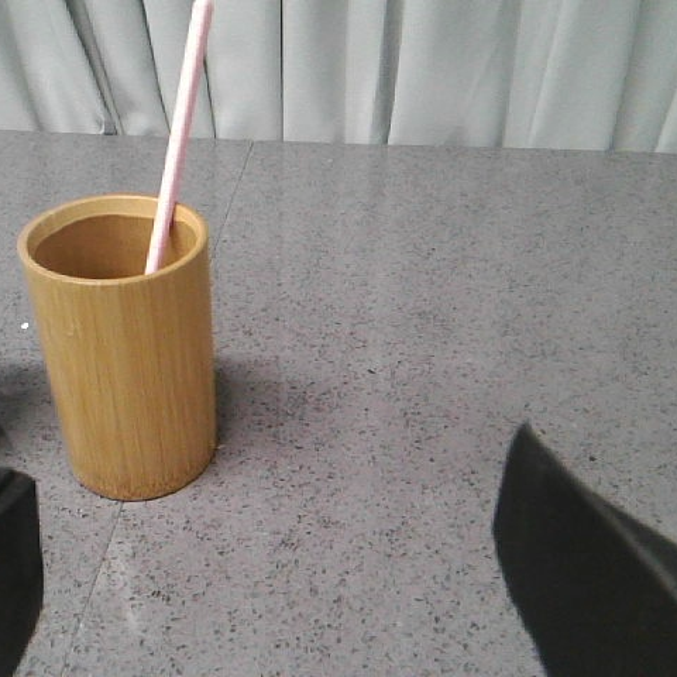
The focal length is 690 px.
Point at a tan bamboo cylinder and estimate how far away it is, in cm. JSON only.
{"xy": [127, 334], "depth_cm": 28.8}
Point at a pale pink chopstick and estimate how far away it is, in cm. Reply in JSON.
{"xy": [199, 27], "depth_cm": 29.3}
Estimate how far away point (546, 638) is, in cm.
9.9
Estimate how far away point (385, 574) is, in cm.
31.4
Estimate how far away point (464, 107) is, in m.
0.685
